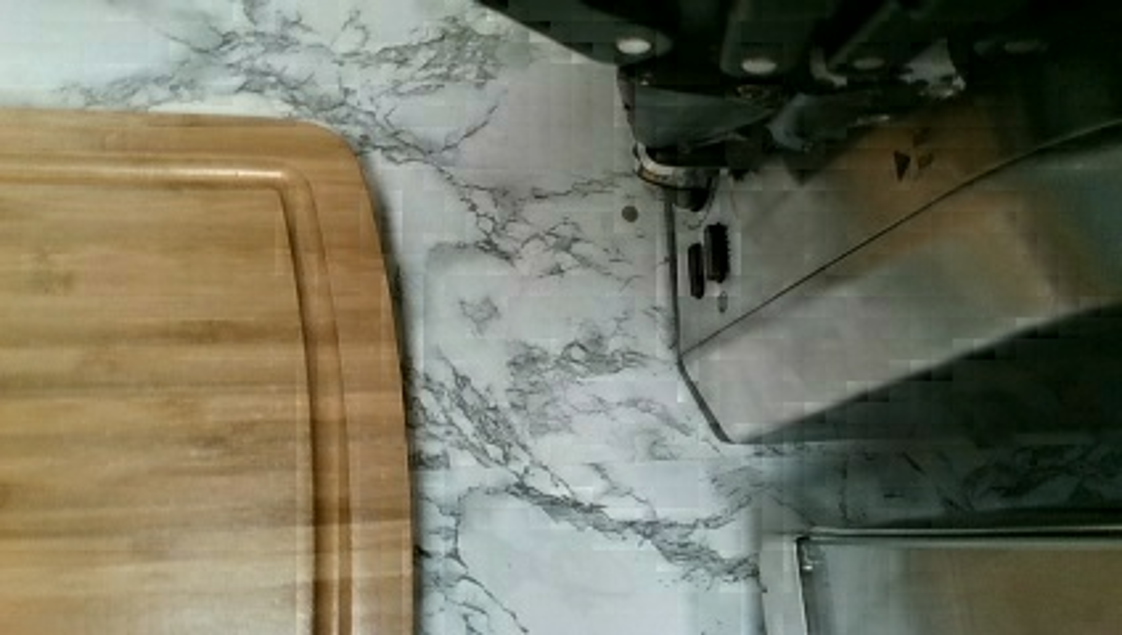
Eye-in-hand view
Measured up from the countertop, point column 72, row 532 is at 0.8 in.
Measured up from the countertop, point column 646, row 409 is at 0.0 in.
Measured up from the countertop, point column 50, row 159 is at 0.8 in.
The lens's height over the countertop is 10.2 in.
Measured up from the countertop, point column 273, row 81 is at 0.0 in.
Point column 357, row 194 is 0.8 in above the countertop.
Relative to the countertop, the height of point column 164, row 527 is 0.8 in.
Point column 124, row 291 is 0.8 in above the countertop.
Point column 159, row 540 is 0.8 in above the countertop.
